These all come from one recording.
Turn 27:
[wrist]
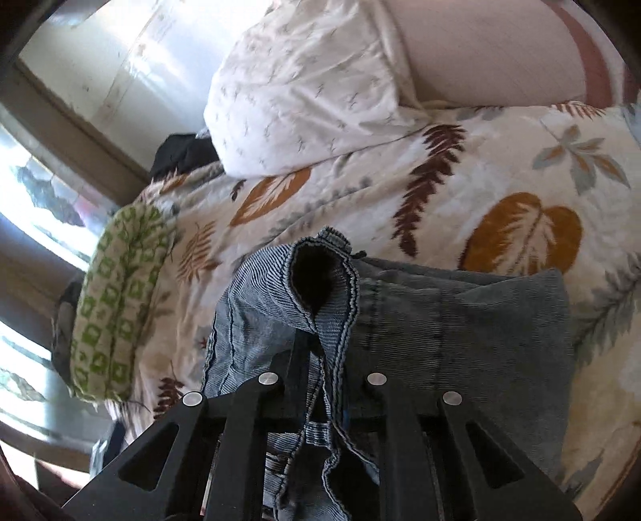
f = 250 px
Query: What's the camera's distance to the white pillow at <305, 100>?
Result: Roughly 283 mm from the viewpoint.
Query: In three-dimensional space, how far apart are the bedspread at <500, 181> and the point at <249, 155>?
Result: It comes to 376 mm.
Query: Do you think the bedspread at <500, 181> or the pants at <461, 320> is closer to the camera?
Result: the pants
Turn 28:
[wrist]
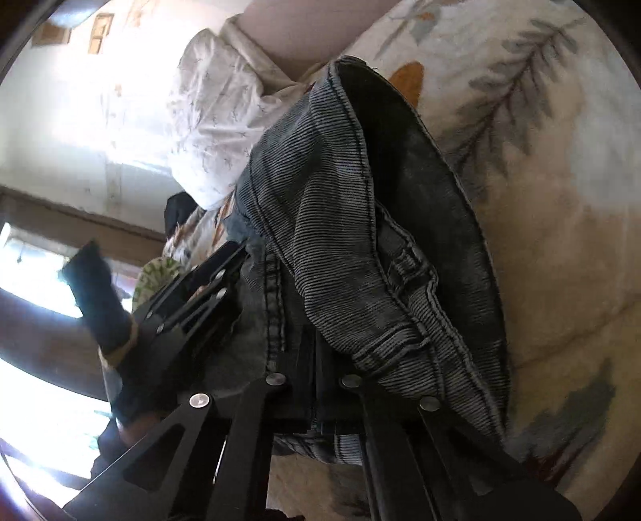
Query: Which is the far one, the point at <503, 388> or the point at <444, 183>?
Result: Farther: the point at <444, 183>
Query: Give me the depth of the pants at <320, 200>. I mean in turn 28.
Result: 98 mm from the camera.
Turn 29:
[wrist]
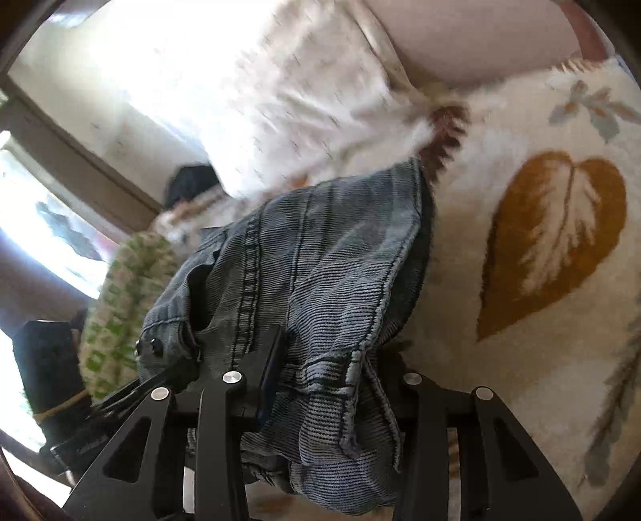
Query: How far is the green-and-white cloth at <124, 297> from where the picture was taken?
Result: About 387 mm.
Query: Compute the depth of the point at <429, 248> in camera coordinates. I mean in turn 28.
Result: That's 92 mm.
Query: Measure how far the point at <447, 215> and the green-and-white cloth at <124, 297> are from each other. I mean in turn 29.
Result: Somewhere around 549 mm.
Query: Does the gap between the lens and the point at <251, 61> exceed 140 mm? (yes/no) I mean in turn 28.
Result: yes
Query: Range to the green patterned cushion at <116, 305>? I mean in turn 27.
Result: The camera is 374 mm from the green patterned cushion at <116, 305>.
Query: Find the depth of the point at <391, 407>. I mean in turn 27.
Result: Around 63 mm.
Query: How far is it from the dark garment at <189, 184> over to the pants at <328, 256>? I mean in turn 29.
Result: My estimate is 602 mm.
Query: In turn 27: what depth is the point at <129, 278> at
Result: It's about 427 mm away.
